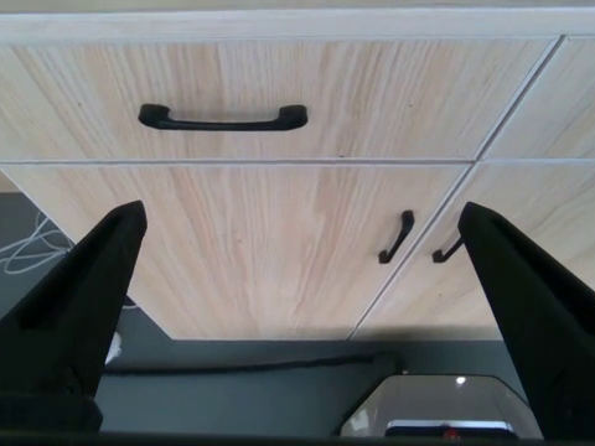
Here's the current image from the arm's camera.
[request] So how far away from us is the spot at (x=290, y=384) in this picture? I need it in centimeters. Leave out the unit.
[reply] 99
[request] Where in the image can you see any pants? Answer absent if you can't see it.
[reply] absent
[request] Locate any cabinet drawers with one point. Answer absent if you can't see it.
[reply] (x=239, y=86)
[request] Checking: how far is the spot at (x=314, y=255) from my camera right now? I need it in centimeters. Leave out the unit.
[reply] 57
